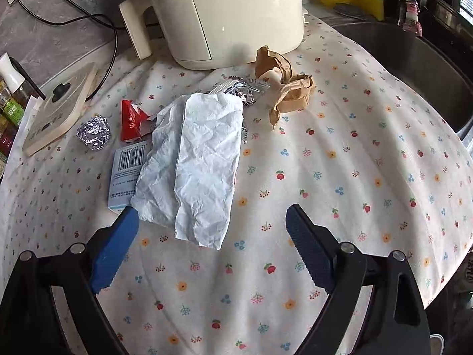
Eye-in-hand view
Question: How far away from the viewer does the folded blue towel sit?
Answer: folded blue towel not visible

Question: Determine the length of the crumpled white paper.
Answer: 4.3in

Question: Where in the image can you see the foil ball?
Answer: (94,132)

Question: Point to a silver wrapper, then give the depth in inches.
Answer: (241,89), 7.7in

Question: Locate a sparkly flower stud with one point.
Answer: not in view

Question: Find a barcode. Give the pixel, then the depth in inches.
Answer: (132,157), 7.2in

